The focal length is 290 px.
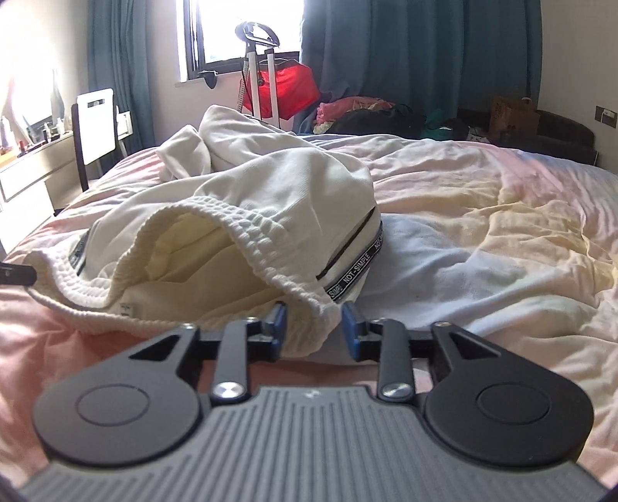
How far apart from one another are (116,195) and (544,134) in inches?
71.29

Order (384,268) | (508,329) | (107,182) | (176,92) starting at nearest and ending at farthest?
(508,329)
(384,268)
(107,182)
(176,92)

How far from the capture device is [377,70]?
52.91 inches

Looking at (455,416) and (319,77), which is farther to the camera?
(319,77)

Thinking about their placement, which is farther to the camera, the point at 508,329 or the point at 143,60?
the point at 143,60

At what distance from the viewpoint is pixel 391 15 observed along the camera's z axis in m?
1.145

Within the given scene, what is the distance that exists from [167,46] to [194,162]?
1.694 m

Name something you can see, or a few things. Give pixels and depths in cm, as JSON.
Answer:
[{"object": "chair", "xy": [95, 127], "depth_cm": 105.8}, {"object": "bed cover", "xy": [483, 231], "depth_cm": 33.2}, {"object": "stand", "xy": [271, 85], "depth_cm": 117.3}]

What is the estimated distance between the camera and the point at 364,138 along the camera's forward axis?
0.625 m

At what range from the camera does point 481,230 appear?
13.12 inches

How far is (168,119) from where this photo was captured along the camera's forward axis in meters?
1.659

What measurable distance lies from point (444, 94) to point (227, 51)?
1.389 metres

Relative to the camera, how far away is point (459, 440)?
0.129 feet

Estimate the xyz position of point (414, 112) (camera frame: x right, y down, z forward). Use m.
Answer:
(0.571, -0.755, 1.452)

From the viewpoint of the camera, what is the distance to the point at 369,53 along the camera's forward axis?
1.292 metres

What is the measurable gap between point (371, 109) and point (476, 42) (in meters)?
0.928

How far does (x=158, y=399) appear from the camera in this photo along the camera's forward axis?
0.049 metres

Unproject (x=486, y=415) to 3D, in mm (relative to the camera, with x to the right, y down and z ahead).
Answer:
(36, 36, 44)
